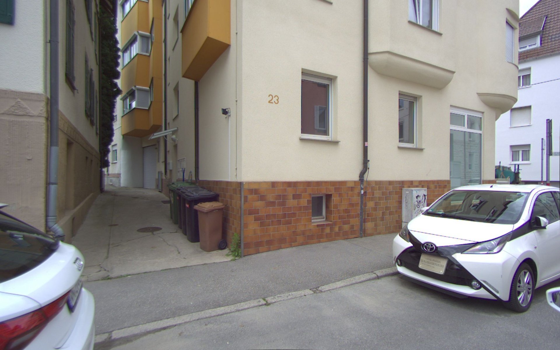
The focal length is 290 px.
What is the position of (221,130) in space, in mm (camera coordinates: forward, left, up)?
(6353, 1348, 983)

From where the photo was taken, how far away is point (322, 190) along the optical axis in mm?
6395

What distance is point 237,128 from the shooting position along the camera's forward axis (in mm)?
5455

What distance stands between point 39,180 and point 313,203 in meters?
4.95

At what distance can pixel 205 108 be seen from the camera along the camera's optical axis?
7.39m

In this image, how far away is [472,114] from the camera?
994 centimetres

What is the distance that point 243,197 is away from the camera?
17.8 ft

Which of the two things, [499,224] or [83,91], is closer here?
[499,224]

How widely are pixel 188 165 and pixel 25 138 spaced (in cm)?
540

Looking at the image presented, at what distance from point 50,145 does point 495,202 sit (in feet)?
25.1

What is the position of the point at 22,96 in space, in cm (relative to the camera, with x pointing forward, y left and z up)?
(385, 348, 104)

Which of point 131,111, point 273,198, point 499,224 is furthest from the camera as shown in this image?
point 131,111

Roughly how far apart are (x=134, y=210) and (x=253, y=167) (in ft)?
19.4

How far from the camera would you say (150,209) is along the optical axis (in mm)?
9711

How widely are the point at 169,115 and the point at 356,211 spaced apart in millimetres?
9587

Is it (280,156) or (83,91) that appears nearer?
(280,156)

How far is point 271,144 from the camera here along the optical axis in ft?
18.9

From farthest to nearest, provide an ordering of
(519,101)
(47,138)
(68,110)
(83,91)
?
1. (519,101)
2. (83,91)
3. (68,110)
4. (47,138)

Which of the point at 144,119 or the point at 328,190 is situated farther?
the point at 144,119

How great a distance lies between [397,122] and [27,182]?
9.30 m

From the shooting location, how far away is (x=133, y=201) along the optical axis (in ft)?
37.2

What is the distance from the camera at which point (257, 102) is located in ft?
18.3

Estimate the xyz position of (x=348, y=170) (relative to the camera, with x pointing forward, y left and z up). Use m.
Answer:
(6.81, -1.57, 0.15)
